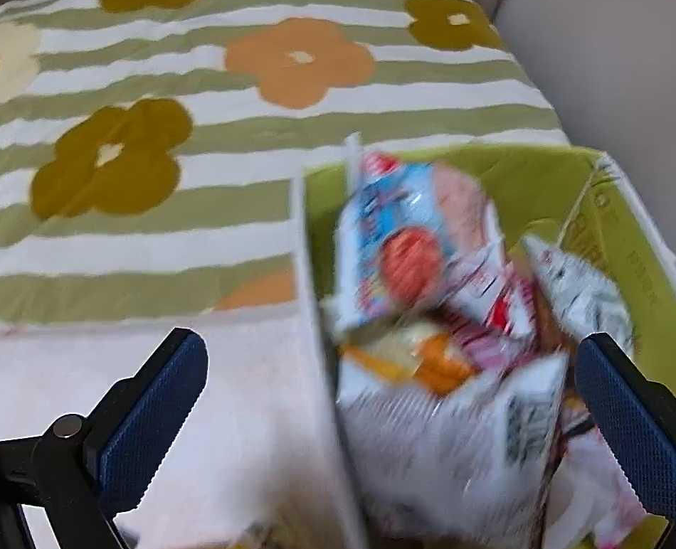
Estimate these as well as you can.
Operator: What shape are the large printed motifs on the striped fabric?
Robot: Rounded-petal flowers
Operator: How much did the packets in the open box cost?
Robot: I can't tell what the packets cost from this photo.
Operator: How far back from the lens is the spot located at (37, 387)?
Robot: 0.291 meters
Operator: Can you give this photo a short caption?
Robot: An open box of assorted packets sits beside a striped, flower-printed fabric, with your gripper's jaws in the foreground.
Operator: Distance of the green-striped flowered quilt located at (108, 131) from the lens?
Robot: 0.640 meters
Operator: camera to the spot at (217, 84) distance pls
Robot: 0.723 meters
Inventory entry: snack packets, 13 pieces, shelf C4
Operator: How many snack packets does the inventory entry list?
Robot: The entry lists 13 pieces.
